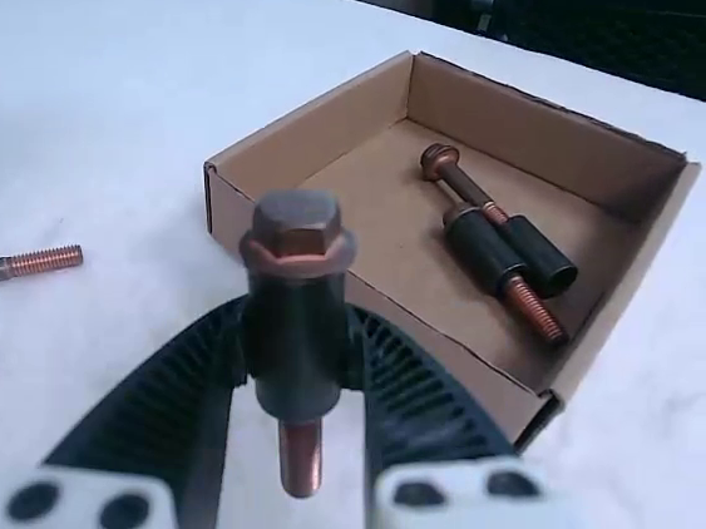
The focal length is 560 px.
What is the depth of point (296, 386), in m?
0.12
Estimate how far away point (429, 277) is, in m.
0.25
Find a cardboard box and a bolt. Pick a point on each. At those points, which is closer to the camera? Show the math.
Cardboard box: at (601, 189), depth ~ 28.1 cm
Bolt: at (1, 268), depth ~ 23.5 cm
Compare the depths: 23.5 < 28.1
Answer: bolt
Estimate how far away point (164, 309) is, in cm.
23.5
